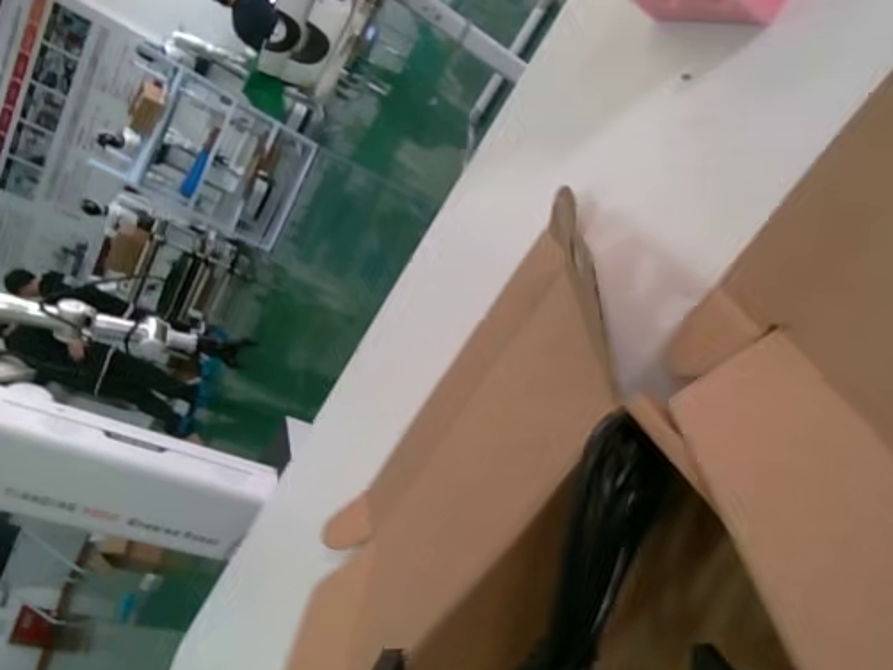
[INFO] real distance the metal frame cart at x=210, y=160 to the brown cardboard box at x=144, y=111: 60 centimetres.
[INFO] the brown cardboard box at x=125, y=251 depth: 581 centimetres.
